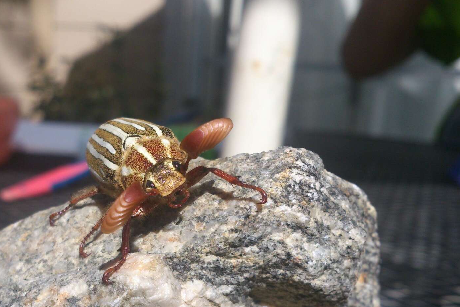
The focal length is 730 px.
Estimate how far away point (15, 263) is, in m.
0.143
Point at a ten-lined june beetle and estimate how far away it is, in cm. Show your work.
Position in the image: (145, 173)
Opposite edges: (49, 223), (232, 124)
Apparent span = sqrt((232 - 49)^2 + (223 - 124)^2) = 208 px
True span: about 4.0 cm
Distance from the camera = focal length * true span / apparent span = 730 * 4.0 / 208 = 14.0 cm
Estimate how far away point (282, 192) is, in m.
0.124
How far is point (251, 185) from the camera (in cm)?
12.6
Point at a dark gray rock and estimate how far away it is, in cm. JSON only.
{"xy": [183, 283], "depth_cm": 12.4}
